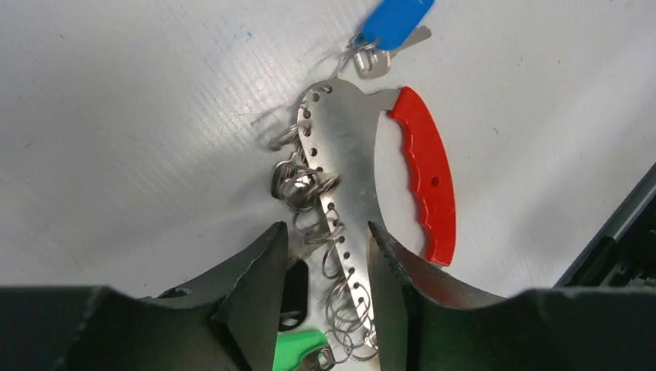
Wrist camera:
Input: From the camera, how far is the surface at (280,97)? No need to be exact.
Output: 6 inches.
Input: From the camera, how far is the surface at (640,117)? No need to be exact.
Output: 12 inches.
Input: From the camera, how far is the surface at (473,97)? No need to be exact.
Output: 9 inches.
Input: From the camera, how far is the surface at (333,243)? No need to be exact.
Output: 7 inches.
